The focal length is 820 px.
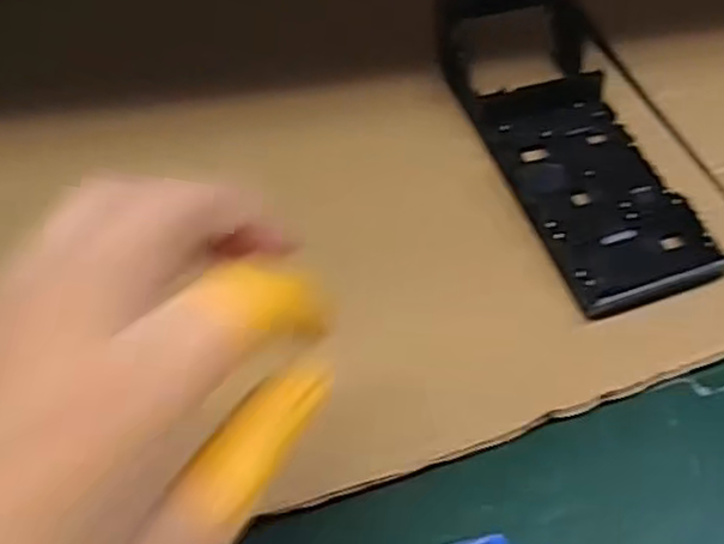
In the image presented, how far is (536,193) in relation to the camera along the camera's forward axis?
1.296 feet

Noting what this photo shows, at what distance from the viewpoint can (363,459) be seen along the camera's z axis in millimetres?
320

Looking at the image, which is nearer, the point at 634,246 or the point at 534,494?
the point at 534,494

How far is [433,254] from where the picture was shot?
1.236ft

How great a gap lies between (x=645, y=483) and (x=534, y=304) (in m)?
0.09

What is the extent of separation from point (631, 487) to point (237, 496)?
0.17 m

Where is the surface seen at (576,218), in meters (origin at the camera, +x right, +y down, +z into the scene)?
(0.102, -0.025, 0.379)

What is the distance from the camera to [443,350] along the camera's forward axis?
1.135 feet

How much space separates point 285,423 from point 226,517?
24mm

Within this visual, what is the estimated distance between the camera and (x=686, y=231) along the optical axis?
0.37m

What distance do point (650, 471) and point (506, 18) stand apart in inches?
10.85

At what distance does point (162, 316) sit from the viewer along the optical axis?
0.632ft

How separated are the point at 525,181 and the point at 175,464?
25.7 centimetres

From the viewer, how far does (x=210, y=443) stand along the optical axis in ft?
0.65

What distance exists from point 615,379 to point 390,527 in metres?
0.11

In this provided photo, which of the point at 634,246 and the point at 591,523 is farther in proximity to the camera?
the point at 634,246

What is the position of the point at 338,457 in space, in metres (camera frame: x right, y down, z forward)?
(-0.005, 0.067, 0.318)

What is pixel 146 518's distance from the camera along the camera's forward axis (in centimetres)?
18.8

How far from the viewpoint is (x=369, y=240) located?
38.1 cm

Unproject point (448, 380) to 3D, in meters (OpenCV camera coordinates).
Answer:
(0.037, 0.044, 0.339)
